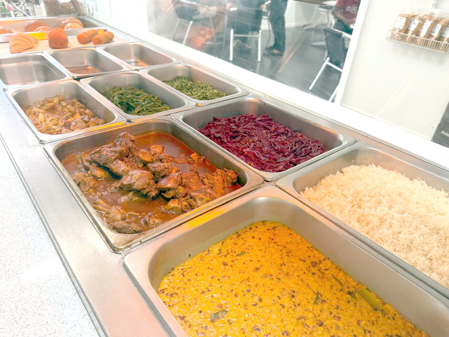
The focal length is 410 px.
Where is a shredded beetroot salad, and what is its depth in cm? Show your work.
Position in the image: (262, 141)
Edges: (200, 129), (325, 151)
Span in pixels = √((325 − 200)² + (151 − 129)²) = 127 px
Real span ≈ 23.8 cm
Depth = focal length × real span / span in pixels = 410 × 23.8 / 127 = 76.8 cm
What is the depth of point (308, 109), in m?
0.83
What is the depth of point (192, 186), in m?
0.65
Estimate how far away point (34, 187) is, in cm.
56.7
